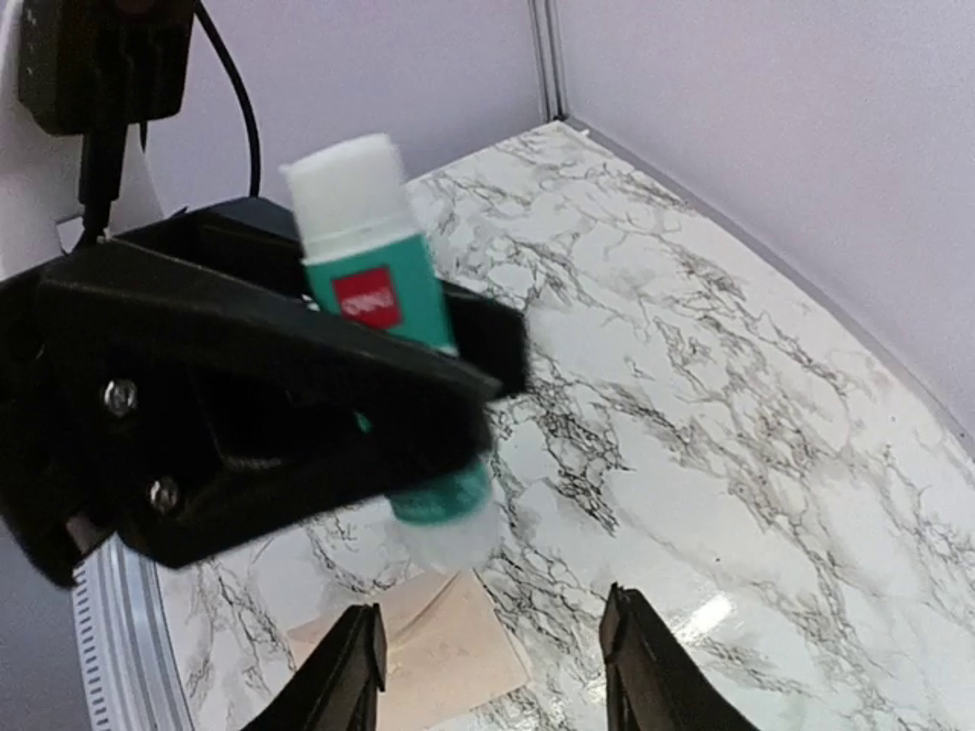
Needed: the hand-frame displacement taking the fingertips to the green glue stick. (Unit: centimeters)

left 1.6; up 7.0; forward 1.0

